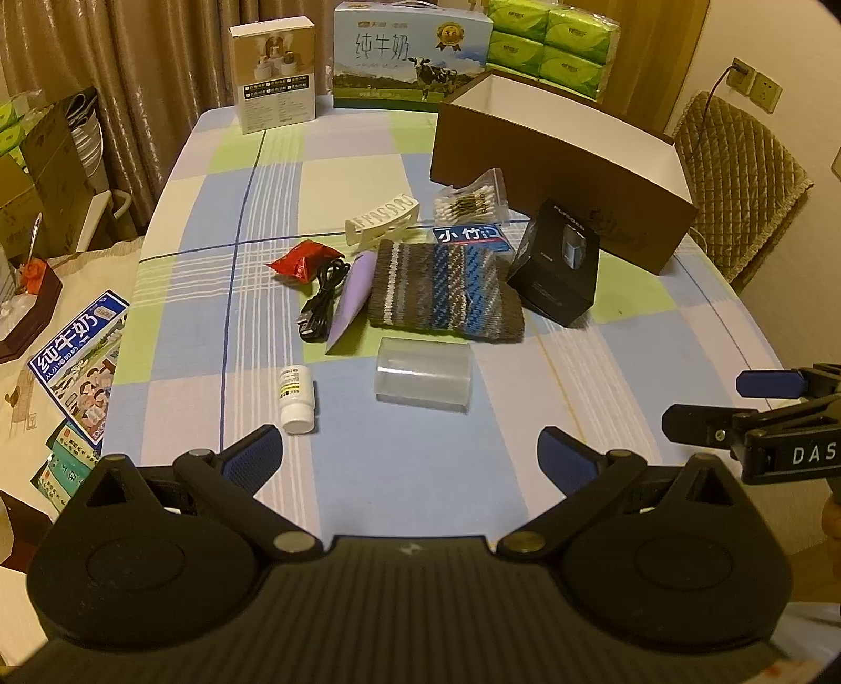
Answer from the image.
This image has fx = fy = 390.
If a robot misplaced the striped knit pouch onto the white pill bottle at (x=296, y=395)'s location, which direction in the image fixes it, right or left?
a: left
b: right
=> b
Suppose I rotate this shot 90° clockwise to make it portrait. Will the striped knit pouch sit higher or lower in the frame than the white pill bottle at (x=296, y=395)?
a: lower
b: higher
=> a
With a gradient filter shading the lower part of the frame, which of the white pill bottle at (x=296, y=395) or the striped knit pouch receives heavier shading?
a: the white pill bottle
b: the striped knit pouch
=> a
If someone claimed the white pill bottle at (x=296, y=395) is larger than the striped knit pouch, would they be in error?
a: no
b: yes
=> b
